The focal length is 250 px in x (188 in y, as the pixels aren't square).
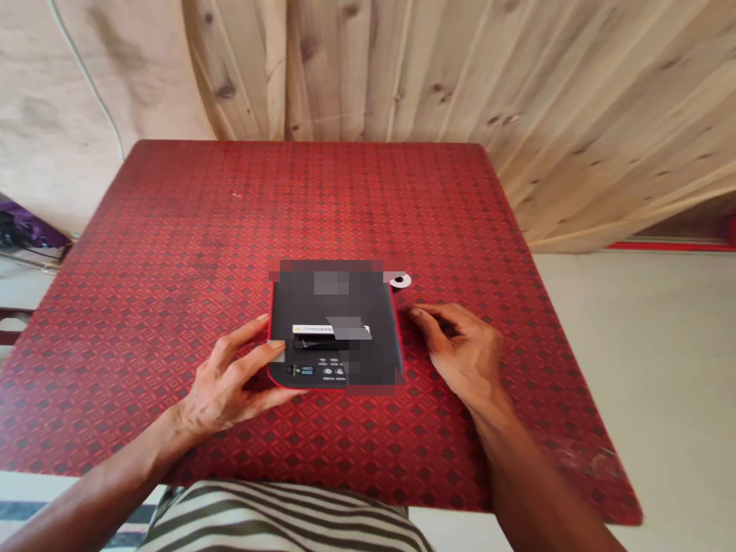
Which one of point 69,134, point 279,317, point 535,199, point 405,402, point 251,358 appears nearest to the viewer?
point 251,358

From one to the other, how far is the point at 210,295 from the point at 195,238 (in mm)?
134

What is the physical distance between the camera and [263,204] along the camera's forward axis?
1.295ft

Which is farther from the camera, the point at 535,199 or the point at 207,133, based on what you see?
the point at 535,199

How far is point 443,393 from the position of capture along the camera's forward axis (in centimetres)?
34.3

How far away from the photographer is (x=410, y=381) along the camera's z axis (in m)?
0.336

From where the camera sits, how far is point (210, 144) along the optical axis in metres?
0.425

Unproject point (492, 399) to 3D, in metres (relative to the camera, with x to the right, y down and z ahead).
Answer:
(0.115, 0.162, 0.305)

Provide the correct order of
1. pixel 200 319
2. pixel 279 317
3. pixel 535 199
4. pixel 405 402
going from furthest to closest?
pixel 535 199, pixel 405 402, pixel 200 319, pixel 279 317

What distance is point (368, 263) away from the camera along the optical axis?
0.267m

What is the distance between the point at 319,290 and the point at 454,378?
192mm

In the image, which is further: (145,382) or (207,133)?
(207,133)

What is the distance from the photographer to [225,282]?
0.316 m

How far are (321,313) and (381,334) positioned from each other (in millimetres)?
58

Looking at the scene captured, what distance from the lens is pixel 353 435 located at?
29.0 cm

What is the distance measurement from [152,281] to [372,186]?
0.432 metres

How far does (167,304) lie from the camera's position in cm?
27.6

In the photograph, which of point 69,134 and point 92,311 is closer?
point 92,311

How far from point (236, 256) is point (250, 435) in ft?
0.975

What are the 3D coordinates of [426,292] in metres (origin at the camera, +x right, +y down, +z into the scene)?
(0.076, 0.030, 0.404)

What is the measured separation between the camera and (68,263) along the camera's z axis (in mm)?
254

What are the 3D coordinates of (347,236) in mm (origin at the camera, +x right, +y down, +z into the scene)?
(-33, -84, 410)

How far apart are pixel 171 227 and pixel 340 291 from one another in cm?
32.4
